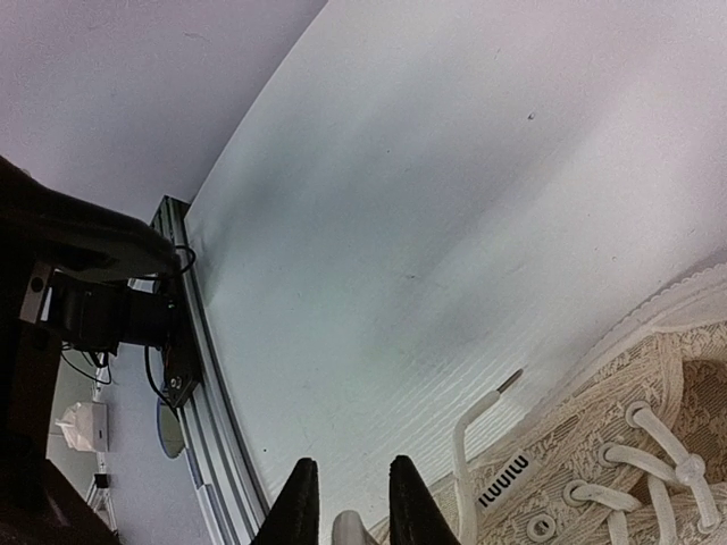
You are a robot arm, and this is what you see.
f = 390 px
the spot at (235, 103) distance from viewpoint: 18.1 in
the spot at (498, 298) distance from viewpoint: 7.6 in
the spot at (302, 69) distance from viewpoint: 15.4 in
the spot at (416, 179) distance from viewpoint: 9.7 in
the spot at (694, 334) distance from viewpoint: 3.5 in
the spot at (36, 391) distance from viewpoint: 4.1 in
